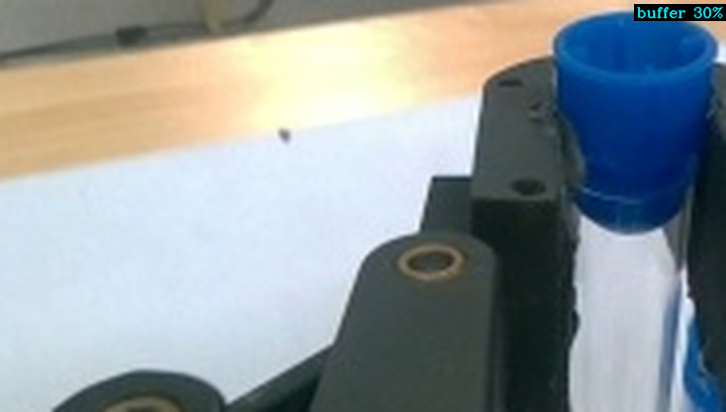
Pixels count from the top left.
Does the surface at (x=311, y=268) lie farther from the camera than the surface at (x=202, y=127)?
Nope

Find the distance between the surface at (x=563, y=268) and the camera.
Approx. 8.1 cm

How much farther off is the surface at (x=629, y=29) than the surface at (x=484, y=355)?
Approx. 4.4 cm

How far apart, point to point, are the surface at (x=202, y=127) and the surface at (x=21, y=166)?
Approx. 6.8 cm

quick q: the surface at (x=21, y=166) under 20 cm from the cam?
Nope

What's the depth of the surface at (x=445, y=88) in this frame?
Approx. 40.3 cm

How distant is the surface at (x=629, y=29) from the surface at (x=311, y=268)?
Approx. 19.7 cm

